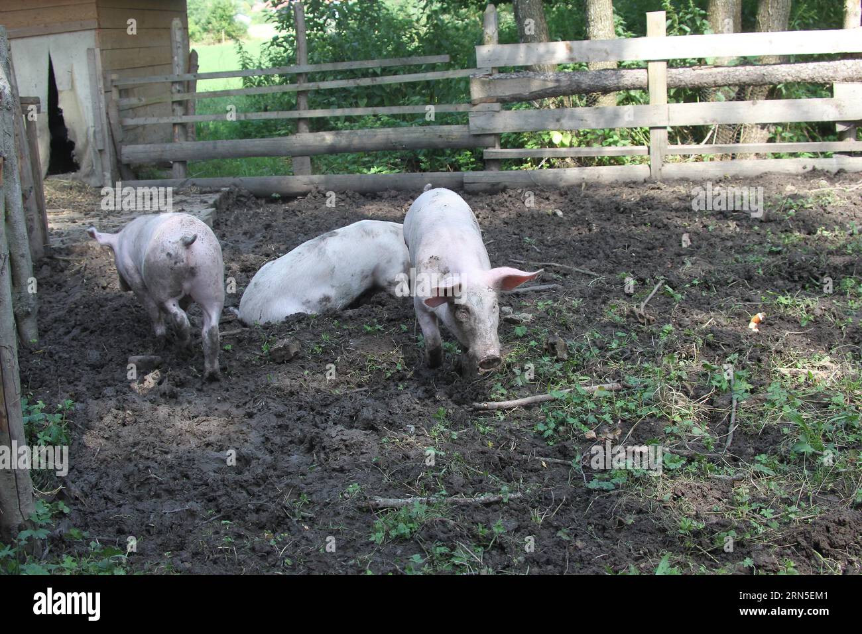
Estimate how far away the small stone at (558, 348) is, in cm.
529.3
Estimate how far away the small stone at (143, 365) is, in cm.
557.8
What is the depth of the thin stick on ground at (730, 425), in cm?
435.2
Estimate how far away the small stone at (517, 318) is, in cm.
585.5
